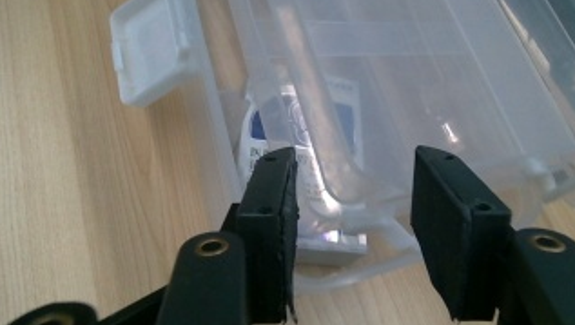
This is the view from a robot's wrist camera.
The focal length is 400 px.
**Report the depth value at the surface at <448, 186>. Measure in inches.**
About 3.1 in.

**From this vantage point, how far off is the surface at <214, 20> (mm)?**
About 341 mm.

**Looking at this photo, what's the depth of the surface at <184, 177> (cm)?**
About 27.6 cm.

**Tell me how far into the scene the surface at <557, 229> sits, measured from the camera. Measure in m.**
About 0.356 m.

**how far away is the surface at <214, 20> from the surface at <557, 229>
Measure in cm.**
About 37.1 cm.

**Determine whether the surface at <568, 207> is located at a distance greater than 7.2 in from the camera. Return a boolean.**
True

